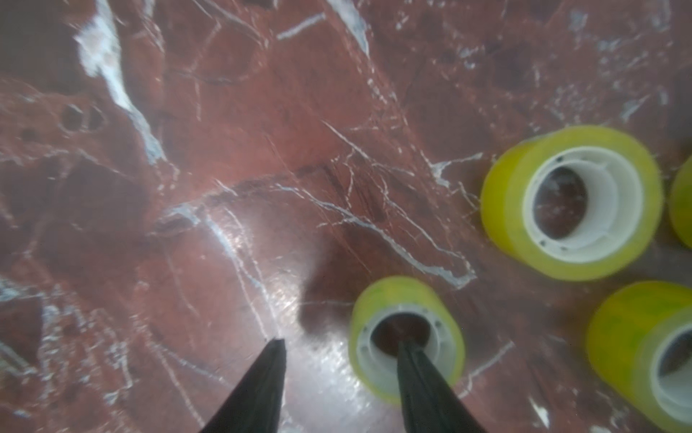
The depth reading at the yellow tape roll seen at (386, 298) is 9.5 cm.
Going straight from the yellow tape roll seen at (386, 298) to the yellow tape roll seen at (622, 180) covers 8.7 cm.
